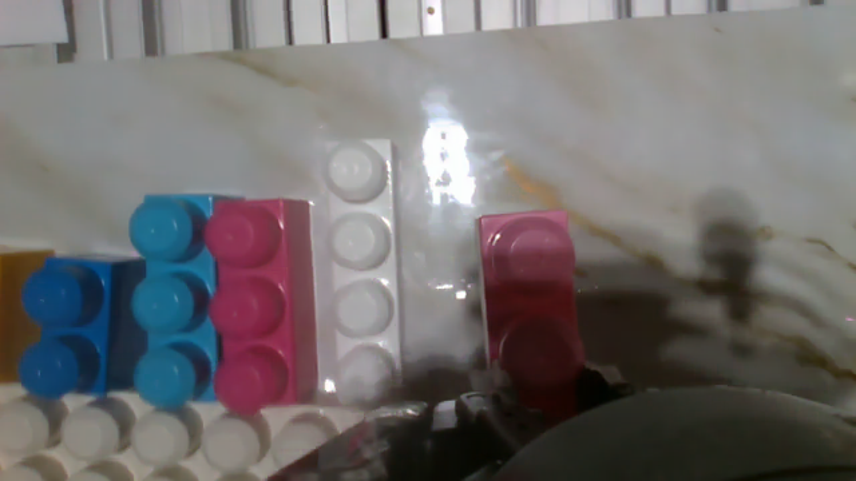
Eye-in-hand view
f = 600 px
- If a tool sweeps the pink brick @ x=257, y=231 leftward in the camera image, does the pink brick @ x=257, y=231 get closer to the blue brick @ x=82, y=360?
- yes
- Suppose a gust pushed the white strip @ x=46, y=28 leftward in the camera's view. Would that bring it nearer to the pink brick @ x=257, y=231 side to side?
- no
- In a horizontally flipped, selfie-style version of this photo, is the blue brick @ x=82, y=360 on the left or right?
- right
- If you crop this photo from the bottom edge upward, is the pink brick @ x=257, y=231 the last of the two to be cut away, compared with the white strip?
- no
